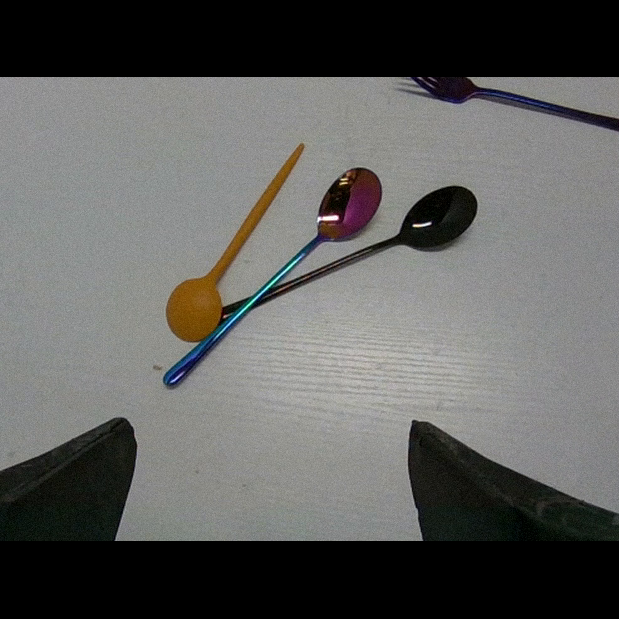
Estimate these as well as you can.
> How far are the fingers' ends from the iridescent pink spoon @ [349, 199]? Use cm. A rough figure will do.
24 centimeters.
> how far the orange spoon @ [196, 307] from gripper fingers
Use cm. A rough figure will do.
22 centimeters.
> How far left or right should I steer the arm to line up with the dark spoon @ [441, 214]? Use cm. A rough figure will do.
Right 11 centimeters.
